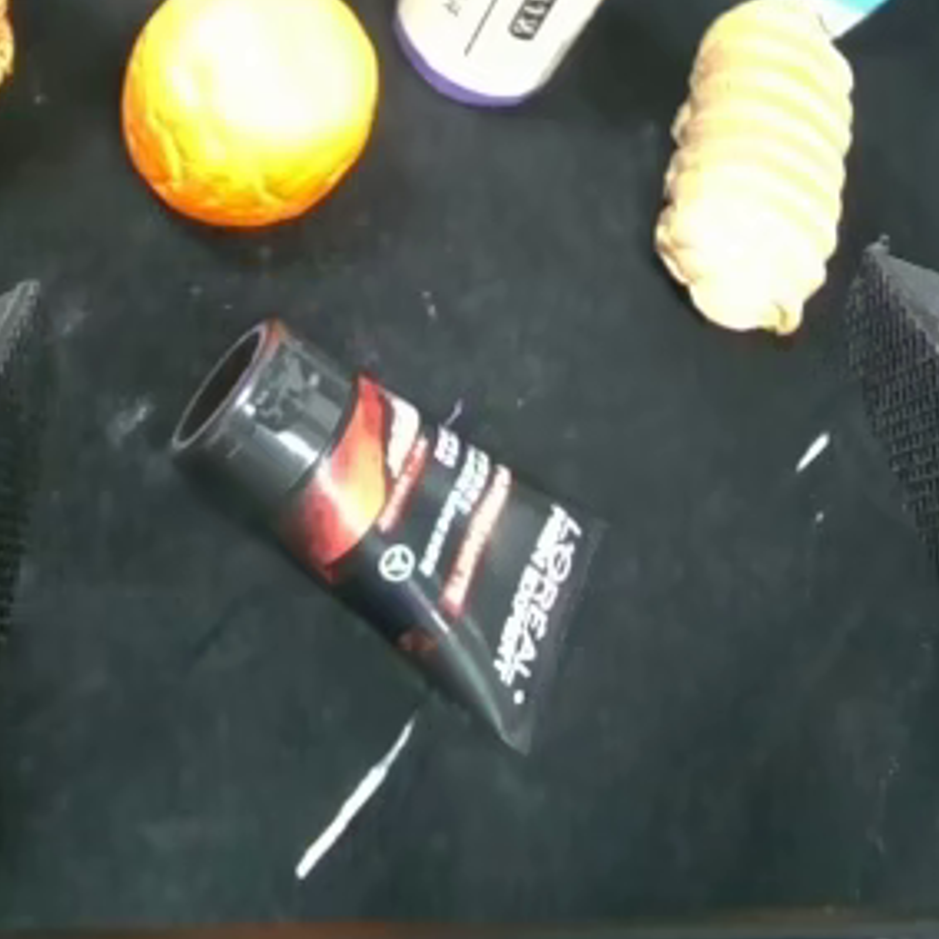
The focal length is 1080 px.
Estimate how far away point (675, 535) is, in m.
0.35
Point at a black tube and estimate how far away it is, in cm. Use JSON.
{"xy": [426, 532], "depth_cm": 28.5}
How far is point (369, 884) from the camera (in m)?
0.27
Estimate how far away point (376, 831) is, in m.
0.28
